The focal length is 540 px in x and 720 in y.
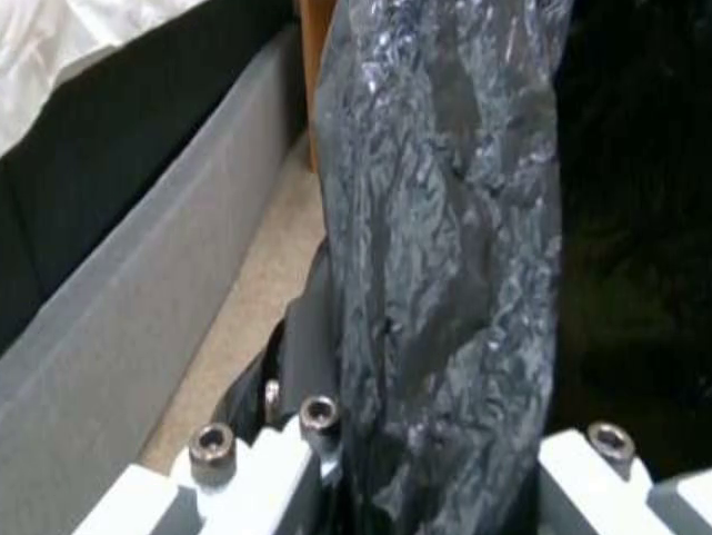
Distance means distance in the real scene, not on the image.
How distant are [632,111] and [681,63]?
15 millimetres

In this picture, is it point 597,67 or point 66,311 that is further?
point 66,311

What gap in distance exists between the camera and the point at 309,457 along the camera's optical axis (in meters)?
0.088

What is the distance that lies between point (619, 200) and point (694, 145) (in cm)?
2.5

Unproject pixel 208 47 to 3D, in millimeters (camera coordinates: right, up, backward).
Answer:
(-234, 261, -852)

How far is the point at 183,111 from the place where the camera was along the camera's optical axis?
774 millimetres

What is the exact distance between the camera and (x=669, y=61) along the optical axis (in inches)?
6.49

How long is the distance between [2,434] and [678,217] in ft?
1.556

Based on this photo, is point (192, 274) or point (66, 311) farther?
point (192, 274)

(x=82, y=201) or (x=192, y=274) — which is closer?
(x=82, y=201)

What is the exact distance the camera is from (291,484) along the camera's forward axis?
0.082m

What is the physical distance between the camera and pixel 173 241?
26.66 inches

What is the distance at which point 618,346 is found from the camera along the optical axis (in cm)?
20.7

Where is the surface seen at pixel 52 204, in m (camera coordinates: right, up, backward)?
(-0.296, 0.046, -0.511)

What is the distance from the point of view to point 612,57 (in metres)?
0.159

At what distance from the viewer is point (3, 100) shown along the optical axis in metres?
0.372

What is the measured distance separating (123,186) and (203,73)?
0.256 meters
